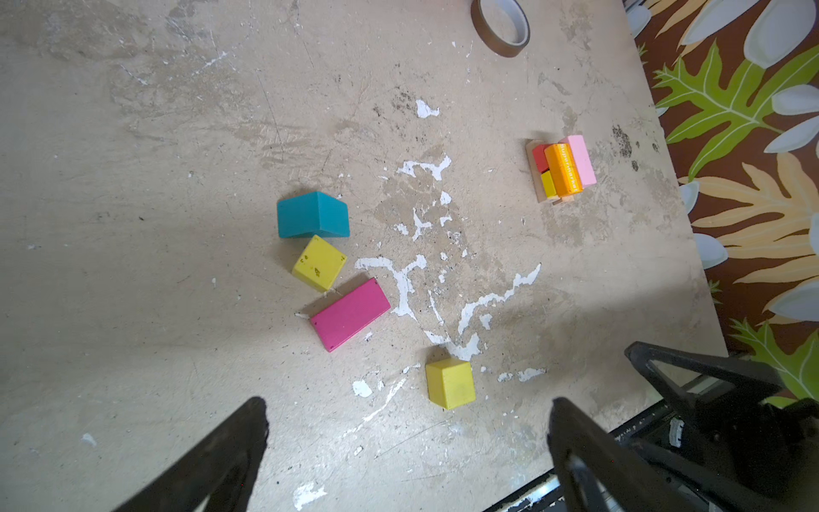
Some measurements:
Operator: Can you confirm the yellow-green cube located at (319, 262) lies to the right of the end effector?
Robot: No.
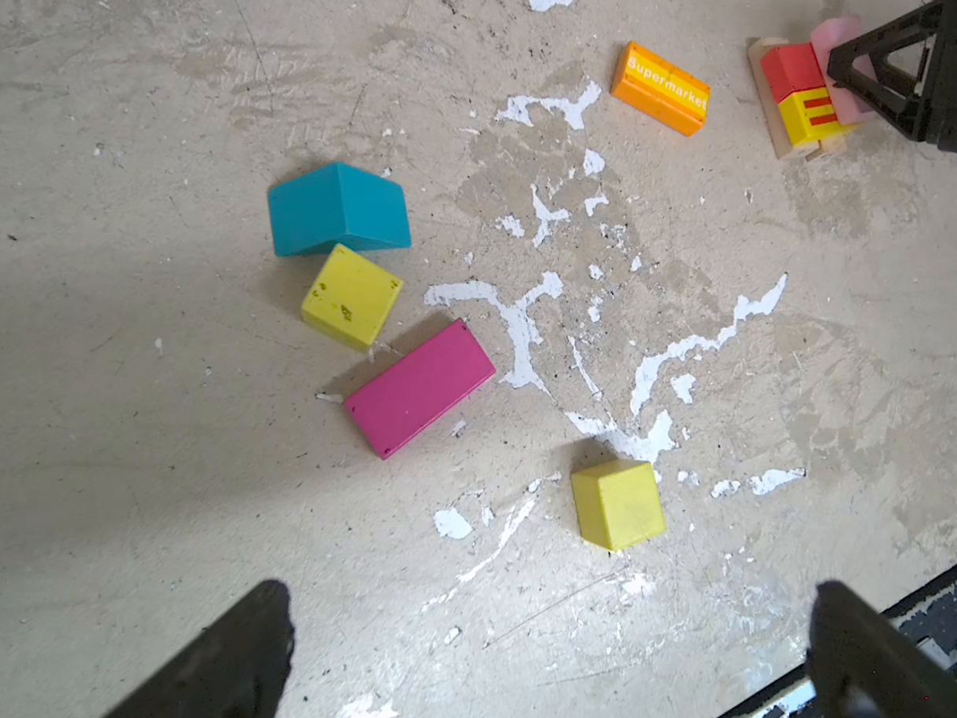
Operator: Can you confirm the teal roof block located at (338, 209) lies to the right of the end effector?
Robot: No.
